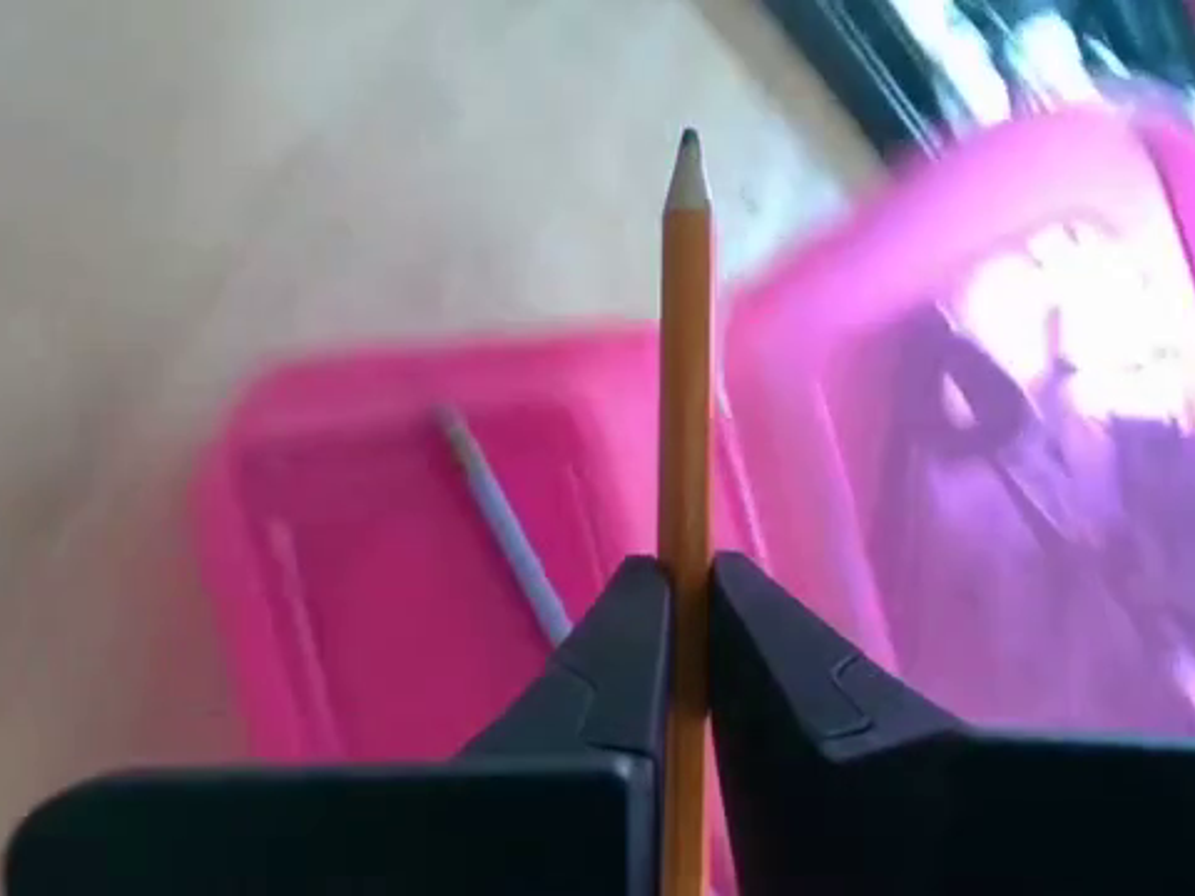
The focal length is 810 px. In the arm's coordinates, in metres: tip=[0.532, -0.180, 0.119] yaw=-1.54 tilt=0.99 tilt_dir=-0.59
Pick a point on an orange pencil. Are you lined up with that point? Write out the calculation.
Orange pencil: at (688, 374)
Going straight down, the gripper lands at: (338, 666)
Gap right in the picture ~ -0.013 m (measured in the arm's xy plane; from this camera angle, the point appears right of the landing spot)
Gap up in the picture ~ 0.021 m
Picture right, in the arm's axes = (cos(yaw), sin(yaw)) = (cos(-1.54), sin(-1.54)) = (0.031, -1.000)
Picture up, in the arm's axes = (-sin(yaw), cos(yaw)) = (1.000, 0.031)
Move = gap right * picture right + gap up * picture up = -0.013 * (0.031, -1.000) + 0.021 * (1.000, 0.031) = (0.021, 0.014) m
New position = tip + move = (0.532, -0.180) + (0.021, 0.014) = (0.553, -0.166) m
Distance to move = sqrt(0.021**2 + 0.014**2) = 0.025 m
Lined up (within 0.02 m)? 0.025 >= 0.02, so no
